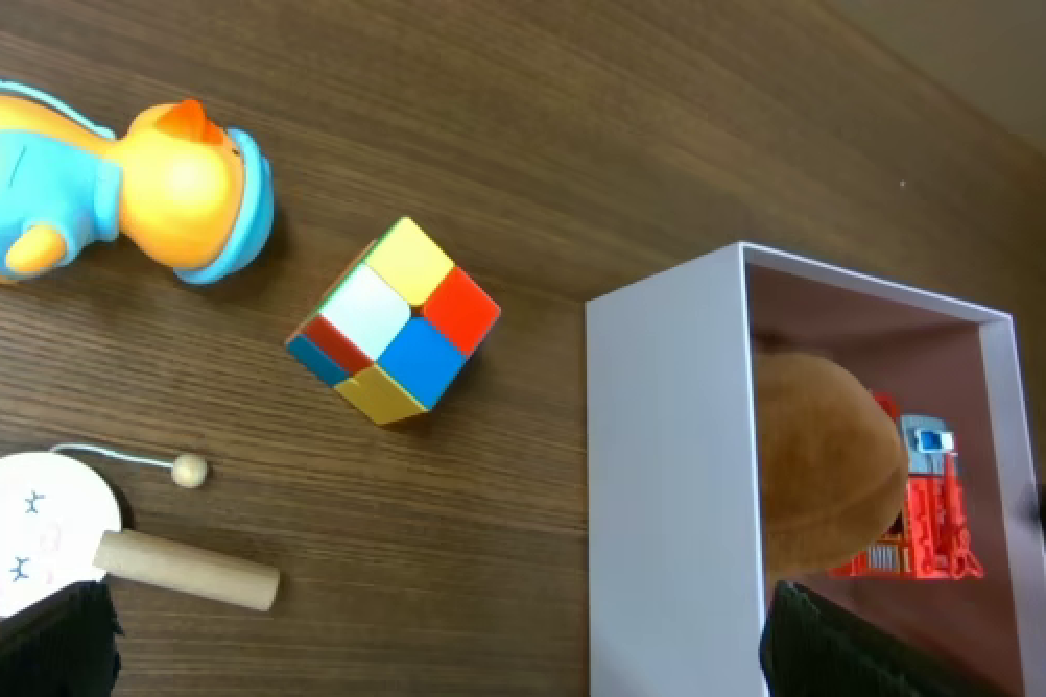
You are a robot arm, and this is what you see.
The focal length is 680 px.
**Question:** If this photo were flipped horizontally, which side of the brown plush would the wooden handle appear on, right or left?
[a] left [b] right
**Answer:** b

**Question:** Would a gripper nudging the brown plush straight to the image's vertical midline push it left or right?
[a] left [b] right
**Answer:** a

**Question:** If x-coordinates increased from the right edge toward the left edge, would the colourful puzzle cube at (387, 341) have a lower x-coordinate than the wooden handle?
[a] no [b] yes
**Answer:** b

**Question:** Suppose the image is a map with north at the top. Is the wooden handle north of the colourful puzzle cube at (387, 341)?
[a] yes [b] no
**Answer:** b

